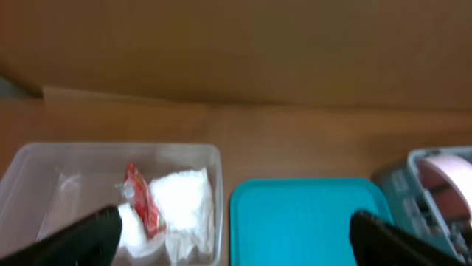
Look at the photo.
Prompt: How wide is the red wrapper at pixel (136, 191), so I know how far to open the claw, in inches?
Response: 1.5

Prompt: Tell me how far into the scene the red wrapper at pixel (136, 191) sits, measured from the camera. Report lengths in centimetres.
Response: 41.9

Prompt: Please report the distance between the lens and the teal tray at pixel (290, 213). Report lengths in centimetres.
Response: 44.9

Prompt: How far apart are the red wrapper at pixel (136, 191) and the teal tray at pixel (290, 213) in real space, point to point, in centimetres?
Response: 28.3

